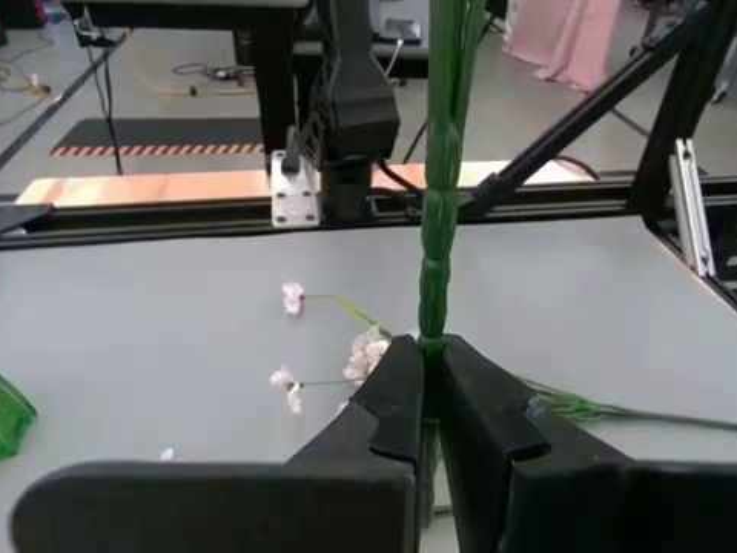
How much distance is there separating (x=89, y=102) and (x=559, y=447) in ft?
12.68

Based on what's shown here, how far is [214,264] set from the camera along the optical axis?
0.50 metres

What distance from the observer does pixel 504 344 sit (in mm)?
422

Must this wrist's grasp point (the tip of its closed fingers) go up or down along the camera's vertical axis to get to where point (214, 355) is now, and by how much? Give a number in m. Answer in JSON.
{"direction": "down", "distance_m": 0.044}

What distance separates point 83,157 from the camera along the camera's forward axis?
2.65 metres

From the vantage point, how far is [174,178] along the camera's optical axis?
639 mm

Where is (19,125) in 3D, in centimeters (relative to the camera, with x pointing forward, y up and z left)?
(294.3, 88.2, 203.6)

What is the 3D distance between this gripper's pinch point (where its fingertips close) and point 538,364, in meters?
0.33

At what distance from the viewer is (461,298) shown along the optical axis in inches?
18.41

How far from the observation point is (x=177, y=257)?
50.4 cm

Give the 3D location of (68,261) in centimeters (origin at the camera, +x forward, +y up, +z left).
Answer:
(49.7, 1.4, 29.6)

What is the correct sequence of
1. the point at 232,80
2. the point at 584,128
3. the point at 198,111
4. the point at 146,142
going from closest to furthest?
the point at 584,128
the point at 146,142
the point at 198,111
the point at 232,80

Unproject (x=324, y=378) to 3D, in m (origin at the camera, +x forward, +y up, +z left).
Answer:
(0.390, -0.080, 0.034)

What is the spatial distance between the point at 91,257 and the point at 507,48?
4534 millimetres

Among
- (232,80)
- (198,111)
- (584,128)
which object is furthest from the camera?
(232,80)

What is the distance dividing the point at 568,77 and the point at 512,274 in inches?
151.70

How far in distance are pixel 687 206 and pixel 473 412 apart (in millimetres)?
578

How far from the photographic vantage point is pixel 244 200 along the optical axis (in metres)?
0.58

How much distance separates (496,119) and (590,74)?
102.2 cm

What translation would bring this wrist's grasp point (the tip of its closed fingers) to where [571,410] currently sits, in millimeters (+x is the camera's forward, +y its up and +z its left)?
(258, -81, -140)

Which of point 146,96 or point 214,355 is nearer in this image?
point 214,355

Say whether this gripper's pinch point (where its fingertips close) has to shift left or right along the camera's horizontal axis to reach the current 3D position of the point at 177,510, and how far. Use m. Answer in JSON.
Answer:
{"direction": "left", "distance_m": 0.027}

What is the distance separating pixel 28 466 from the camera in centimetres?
32.9

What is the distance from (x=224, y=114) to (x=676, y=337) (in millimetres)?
3098

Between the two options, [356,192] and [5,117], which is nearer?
[356,192]

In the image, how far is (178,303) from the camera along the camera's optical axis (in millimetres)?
453

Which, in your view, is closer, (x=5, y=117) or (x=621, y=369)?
(x=621, y=369)
